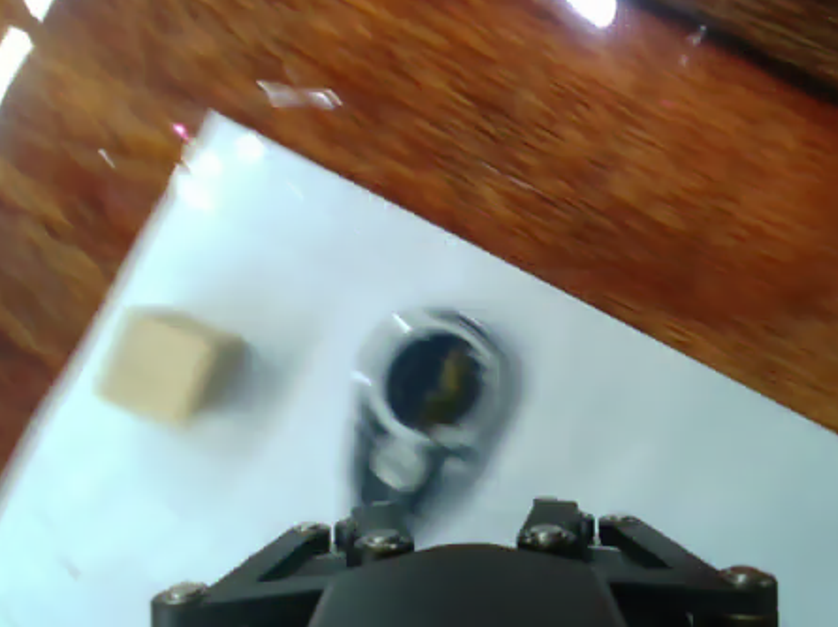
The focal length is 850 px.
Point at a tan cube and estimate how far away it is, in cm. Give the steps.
Location: (176, 356)
Edge pixels: (114, 344), (222, 389)
Size in pixels = √((222 − 114)² + (389 − 344)²) = 117 px
Real size ≈ 3.9 cm
Distance = focal length × real size / size in pixels = 850 × 3.9 / 117 = 28.3 cm
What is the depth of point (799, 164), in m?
0.30
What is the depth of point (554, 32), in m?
0.31
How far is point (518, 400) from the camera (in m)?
0.31
